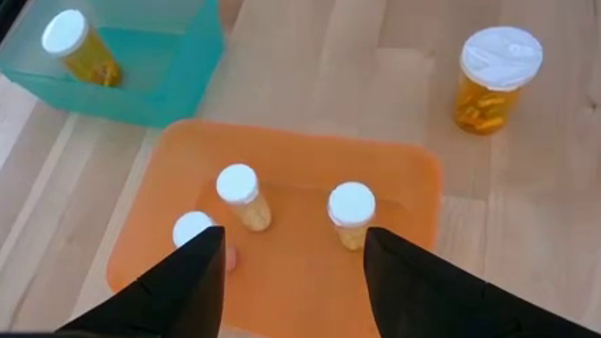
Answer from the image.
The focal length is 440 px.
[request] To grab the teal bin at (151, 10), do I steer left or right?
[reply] left
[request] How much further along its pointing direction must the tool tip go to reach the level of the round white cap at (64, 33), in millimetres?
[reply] 304mm
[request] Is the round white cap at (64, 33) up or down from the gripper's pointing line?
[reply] up
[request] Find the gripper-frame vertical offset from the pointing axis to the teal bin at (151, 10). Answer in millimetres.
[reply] up by 64mm
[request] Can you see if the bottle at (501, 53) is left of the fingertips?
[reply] no
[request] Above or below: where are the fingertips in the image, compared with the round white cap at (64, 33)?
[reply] below
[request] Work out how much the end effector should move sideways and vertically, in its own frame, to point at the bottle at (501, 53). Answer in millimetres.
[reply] right by 146mm, up by 35mm
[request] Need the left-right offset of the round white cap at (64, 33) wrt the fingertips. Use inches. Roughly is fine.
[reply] left by 7in
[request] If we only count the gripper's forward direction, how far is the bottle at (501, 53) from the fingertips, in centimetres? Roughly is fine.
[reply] 19cm
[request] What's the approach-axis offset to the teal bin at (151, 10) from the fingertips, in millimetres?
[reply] 367mm
